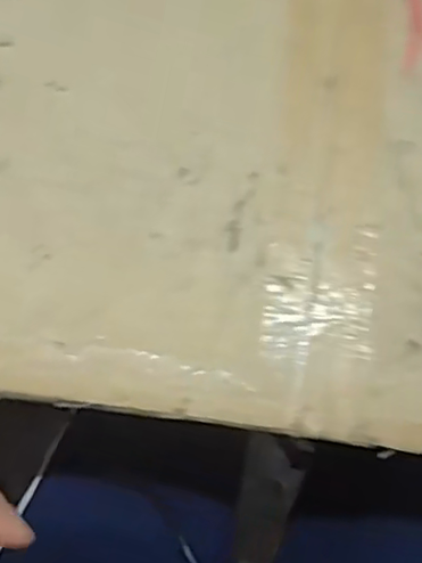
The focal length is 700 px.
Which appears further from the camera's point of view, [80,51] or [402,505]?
[402,505]

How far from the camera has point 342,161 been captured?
305 mm

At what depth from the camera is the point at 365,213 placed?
0.984 ft

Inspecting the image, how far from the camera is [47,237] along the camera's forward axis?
290 mm

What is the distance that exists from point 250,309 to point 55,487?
24.7 cm

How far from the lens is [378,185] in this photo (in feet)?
0.99

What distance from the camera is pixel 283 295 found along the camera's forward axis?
0.29m

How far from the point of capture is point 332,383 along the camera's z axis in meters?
0.28

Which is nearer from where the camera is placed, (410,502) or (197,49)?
(197,49)

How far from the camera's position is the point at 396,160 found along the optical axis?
0.31m

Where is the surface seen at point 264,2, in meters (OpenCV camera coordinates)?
(0.025, -0.129, 0.316)

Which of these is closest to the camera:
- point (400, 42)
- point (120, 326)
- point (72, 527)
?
point (120, 326)

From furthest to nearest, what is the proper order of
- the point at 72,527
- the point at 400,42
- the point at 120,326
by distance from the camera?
the point at 72,527
the point at 400,42
the point at 120,326

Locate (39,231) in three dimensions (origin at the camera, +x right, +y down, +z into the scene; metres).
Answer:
(-0.072, -0.021, 0.290)

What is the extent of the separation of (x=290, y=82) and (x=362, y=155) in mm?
46

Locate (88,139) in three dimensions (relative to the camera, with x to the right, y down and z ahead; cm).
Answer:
(-5.4, -6.2, 29.9)

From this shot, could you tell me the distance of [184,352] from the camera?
0.933ft

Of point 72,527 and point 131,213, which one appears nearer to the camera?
point 131,213

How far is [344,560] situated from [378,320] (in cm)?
26.2

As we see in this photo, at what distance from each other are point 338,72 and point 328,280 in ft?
0.32

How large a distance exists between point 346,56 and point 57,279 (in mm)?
164

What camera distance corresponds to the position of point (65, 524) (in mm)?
457

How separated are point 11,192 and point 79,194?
0.03 meters
